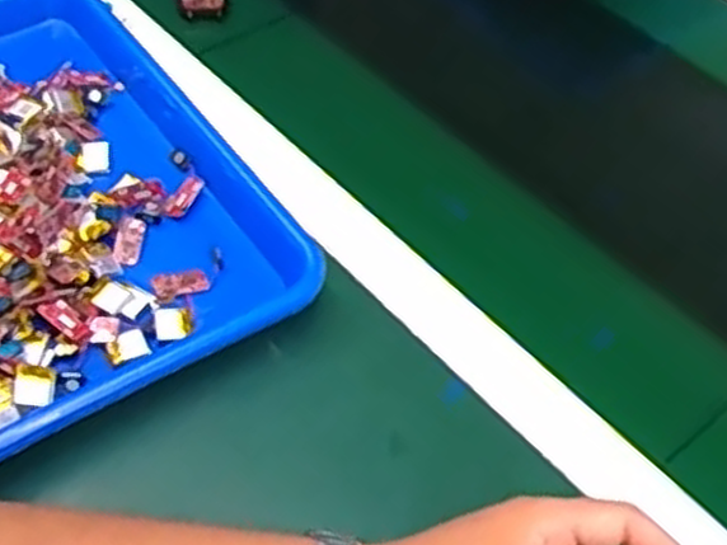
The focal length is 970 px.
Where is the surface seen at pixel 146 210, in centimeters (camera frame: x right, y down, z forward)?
(-12.6, -3.6, 55.9)

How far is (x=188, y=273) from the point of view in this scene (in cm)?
53.5

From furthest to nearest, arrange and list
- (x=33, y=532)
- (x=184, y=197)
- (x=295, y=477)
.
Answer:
(x=184, y=197) → (x=295, y=477) → (x=33, y=532)

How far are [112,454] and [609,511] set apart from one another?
0.228 m

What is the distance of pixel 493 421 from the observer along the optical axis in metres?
0.511

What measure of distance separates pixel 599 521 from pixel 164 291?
0.830ft

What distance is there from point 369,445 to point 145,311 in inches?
5.44

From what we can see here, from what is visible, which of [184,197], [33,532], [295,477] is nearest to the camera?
[33,532]

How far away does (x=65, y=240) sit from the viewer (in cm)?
51.8

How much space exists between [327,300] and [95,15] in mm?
294

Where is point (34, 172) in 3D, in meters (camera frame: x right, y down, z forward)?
(-0.192, -0.059, 0.553)

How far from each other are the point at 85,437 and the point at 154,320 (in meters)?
0.075

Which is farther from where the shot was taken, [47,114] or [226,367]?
[47,114]

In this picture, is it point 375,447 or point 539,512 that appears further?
point 375,447

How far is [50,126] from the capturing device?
0.588m

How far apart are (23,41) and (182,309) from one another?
0.872ft

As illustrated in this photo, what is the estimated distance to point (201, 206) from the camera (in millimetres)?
574

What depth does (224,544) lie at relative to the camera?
0.395 metres

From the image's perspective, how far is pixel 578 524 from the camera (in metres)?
0.410

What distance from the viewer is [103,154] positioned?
0.586 meters

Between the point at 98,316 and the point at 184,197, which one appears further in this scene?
the point at 184,197

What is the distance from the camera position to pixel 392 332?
1.763 ft

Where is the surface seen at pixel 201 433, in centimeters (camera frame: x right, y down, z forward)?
(-8.1, 8.0, 48.1)
